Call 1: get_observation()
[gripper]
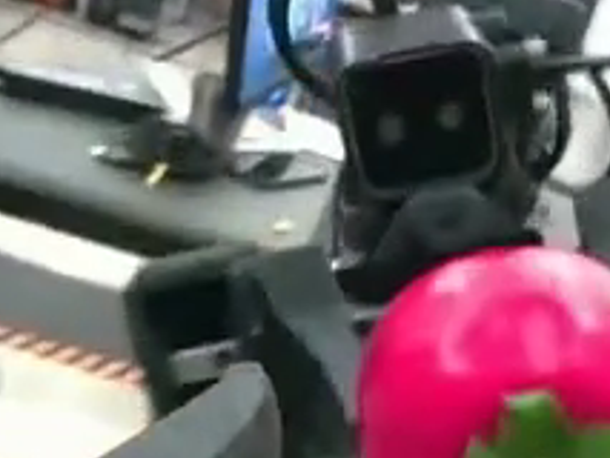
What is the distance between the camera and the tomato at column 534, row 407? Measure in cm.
14.7
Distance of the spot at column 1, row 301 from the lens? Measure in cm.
251.0
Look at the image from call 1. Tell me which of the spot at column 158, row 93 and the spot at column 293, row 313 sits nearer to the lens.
spot at column 293, row 313
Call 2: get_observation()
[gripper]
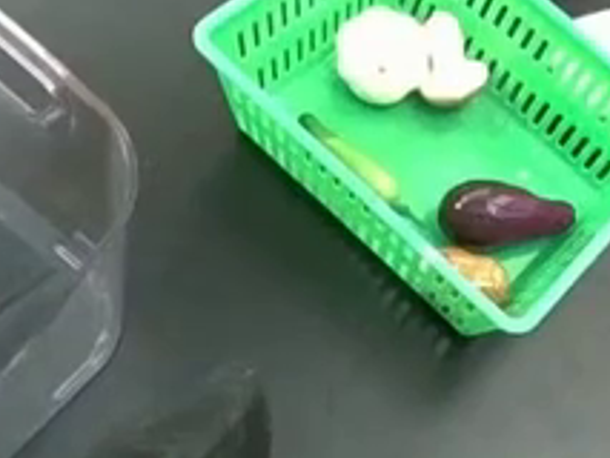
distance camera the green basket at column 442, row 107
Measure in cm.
37.5
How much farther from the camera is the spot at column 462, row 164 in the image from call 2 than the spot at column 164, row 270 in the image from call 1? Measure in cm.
11.2
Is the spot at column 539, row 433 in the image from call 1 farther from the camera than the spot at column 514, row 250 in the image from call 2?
no
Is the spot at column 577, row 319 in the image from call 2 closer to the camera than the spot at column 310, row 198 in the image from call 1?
yes
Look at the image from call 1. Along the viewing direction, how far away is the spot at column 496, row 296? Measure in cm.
16.3
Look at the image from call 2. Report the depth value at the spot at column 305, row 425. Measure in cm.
32.9
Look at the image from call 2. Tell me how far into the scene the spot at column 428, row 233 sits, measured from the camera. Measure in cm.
35.8
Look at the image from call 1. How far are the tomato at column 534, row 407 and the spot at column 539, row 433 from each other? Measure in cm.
0.5
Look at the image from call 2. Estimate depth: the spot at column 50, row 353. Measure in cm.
28.2
